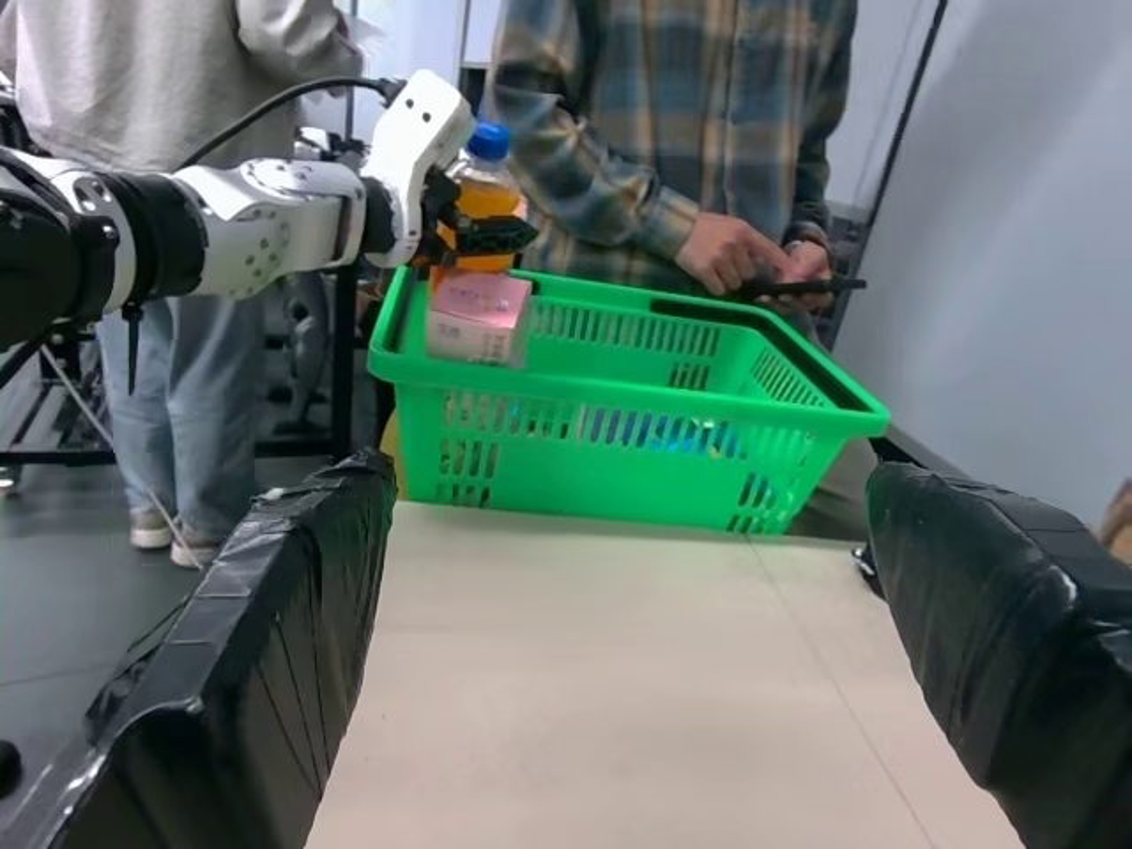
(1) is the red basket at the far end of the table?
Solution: there's a basket there, but it's green, not red.
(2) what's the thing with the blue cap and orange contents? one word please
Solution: bottle
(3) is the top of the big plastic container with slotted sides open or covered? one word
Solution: open
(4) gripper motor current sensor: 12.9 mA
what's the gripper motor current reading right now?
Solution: the gripper motor current reads 12.9 mA.
(5) What's the length of the vector from the plaid shirt seen at (706, 107) to the item seen at (775, 290)?
Solution: A straight line from the plaid shirt seen at (706, 107) to the item seen at (775, 290) would be 0.25 m long.
(6) the pink carton seen at (481, 315), width
Solution: To grasp the pink carton seen at (481, 315), the gripper must open about 0.07 m.
